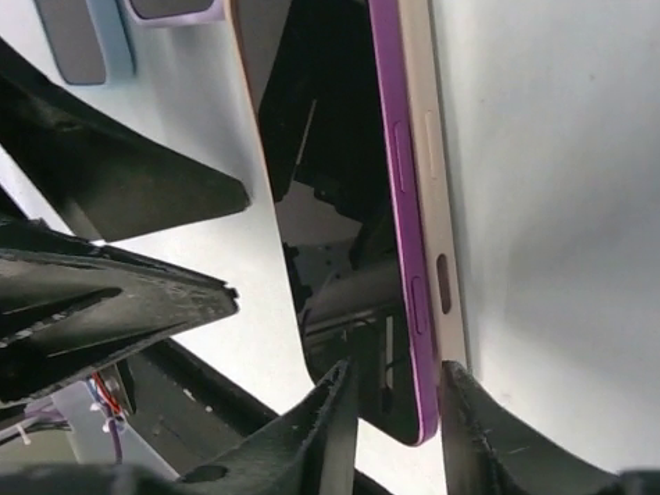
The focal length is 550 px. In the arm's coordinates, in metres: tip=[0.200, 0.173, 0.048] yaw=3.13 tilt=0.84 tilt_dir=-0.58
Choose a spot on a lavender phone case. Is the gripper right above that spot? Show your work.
Lavender phone case: at (389, 24)
Spot straight below the gripper: (441, 342)
Offset right in the picture ≈ -0.016 m
Offset up in the picture ≈ 0.084 m
Picture right, in the arm's axes = (cos(yaw), sin(yaw)) = (cos(3.13), sin(3.13)) = (-1.000, 0.012)
Picture up, in the arm's axes = (-sin(yaw), cos(yaw)) = (-0.012, -1.000)
Move = offset right × picture right + offset up × picture up = -0.016 × (-1.000, 0.012) + 0.084 × (-0.012, -1.000) = (0.015, -0.084) m
New position = tip + move = (0.200, 0.173) + (0.015, -0.084) = (0.215, 0.089) m
Distance to move = √(0.015² + (-0.084)²) = 0.085 m
Lined up (within 0.02 m)? 0.085 ≥ 0.02, so no
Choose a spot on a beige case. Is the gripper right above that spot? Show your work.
Beige case: at (448, 306)
Spot straight below the gripper: (441, 342)
Offset right in the picture ≈ -0.002 m
Offset up in the picture ≈ 0.008 m
Picture right, in the arm's axes = (cos(yaw), sin(yaw)) = (cos(3.13), sin(3.13)) = (-1.000, 0.012)
Picture up, in the arm's axes = (-sin(yaw), cos(yaw)) = (-0.012, -1.000)
Move = offset right × picture right + offset up × picture up = -0.002 × (-1.000, 0.012) + 0.008 × (-0.012, -1.000) = (0.002, -0.008) m
New position = tip + move = (0.200, 0.173) + (0.002, -0.008) = (0.202, 0.165) m
Distance to move = √(0.002² + (-0.008)²) = 0.008 m
Lined up (within 0.02 m)? 0.008 < 0.02, so yes
